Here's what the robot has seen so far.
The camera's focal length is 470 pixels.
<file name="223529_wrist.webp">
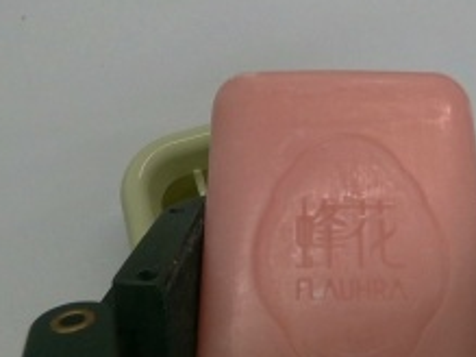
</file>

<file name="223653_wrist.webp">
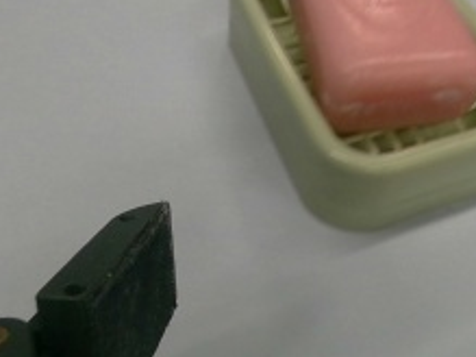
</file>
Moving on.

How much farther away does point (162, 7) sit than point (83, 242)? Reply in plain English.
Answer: 0.07m farther.
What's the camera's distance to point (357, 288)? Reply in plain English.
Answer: 0.15m from the camera.
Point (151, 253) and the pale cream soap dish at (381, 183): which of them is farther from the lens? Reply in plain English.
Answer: My answer is the pale cream soap dish at (381, 183).
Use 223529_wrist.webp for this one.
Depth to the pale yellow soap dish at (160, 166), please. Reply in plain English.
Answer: It's 0.15m away.
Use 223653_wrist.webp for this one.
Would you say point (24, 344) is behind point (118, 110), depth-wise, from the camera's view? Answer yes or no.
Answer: No
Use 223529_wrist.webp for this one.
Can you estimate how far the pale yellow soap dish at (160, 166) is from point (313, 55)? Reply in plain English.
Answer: Around 0.10m, point to point.
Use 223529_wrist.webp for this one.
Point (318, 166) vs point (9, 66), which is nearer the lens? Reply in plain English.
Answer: Point (318, 166) is nearer.
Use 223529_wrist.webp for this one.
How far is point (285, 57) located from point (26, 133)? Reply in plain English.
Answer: About 0.11m, straight-line.
